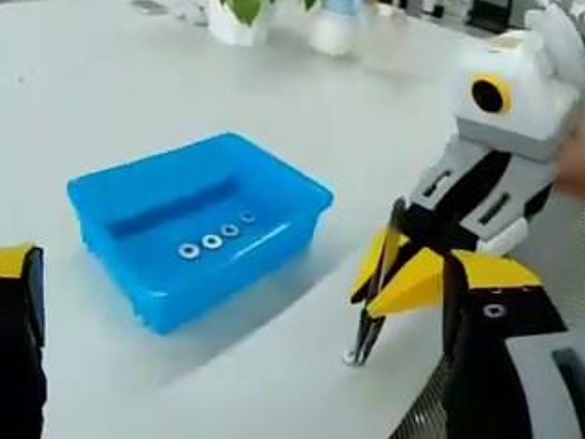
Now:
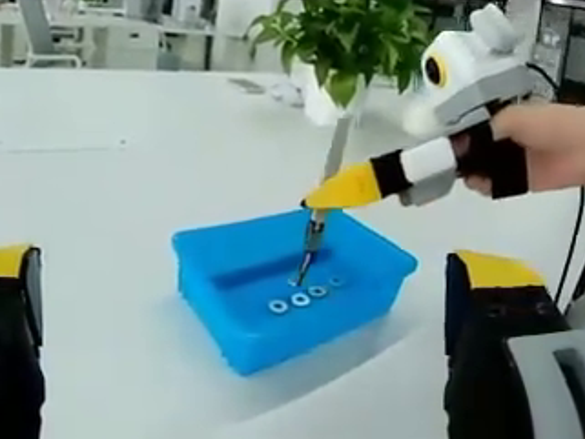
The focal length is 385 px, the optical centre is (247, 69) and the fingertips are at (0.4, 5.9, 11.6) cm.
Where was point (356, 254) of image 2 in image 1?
[265, 185]
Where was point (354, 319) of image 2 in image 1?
[271, 260]
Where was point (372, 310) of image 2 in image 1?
[289, 249]
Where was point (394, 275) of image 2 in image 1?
[309, 210]
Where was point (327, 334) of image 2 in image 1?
[244, 279]
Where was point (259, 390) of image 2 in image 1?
[177, 347]
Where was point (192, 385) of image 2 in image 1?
[106, 348]
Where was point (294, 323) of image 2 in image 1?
[208, 270]
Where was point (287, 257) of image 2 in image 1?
[192, 194]
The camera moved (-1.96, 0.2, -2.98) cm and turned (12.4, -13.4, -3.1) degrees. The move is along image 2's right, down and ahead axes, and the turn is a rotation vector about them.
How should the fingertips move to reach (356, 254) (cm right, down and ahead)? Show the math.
In image 1: (265, 185)
Lens distortion: too large to triangulate
Estimated depth ≈ 32.1 cm
Right of the camera ≈ 10.2 cm
Down from the camera ≈ 17.4 cm
From the fingertips = (right, down, depth) - fingertips = (10.2, 17.4, 32.1) - (0.4, 5.9, 11.6) = (9.8, 11.5, 20.5) cm
Would the fingertips close on that exact spot? no
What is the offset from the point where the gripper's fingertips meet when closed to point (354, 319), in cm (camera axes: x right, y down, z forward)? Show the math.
In image 1: (271, 260)
Lens distortion: too large to triangulate
Estimated depth ≈ 24.1 cm
Right of the camera ≈ 8.2 cm
Down from the camera ≈ 19.2 cm
From the fingertips = (right, down, depth) - fingertips = (8.2, 19.2, 24.1) - (0.4, 5.9, 11.6) = (7.8, 13.3, 12.5) cm
Would the fingertips close on that exact spot? no
